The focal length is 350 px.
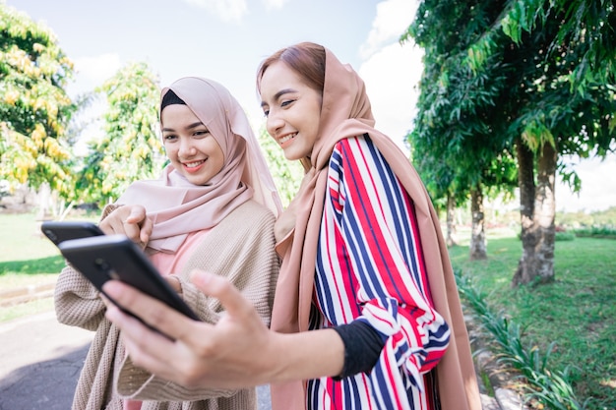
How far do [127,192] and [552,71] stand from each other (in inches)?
234

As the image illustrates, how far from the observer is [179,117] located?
154cm

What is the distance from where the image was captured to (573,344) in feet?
12.0

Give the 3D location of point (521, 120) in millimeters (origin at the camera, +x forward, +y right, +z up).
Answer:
(4738, 2920, 1160)

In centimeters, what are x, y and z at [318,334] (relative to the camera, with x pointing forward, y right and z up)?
(66, 2, -25)

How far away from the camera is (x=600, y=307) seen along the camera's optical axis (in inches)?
186

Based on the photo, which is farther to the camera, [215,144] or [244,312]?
[215,144]

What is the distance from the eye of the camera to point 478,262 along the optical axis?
983cm

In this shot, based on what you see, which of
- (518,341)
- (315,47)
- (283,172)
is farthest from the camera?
(283,172)

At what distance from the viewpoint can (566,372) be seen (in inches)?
105

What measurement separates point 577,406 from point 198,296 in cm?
258

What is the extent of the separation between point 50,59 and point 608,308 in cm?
1109

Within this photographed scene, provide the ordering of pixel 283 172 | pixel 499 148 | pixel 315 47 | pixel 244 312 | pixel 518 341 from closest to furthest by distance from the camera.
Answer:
pixel 244 312
pixel 315 47
pixel 518 341
pixel 499 148
pixel 283 172

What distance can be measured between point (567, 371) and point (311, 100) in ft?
10.1

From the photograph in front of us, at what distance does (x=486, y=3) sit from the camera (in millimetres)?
5312

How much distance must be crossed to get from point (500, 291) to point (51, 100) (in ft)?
31.2

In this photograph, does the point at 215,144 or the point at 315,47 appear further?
the point at 215,144

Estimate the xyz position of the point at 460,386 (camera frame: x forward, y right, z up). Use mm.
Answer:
(927, 408, -488)

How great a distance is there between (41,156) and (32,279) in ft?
8.79

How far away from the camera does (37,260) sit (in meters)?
10.2

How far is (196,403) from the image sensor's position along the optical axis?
1.30m

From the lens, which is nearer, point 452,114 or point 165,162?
point 452,114

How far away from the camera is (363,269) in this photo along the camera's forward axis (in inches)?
32.8
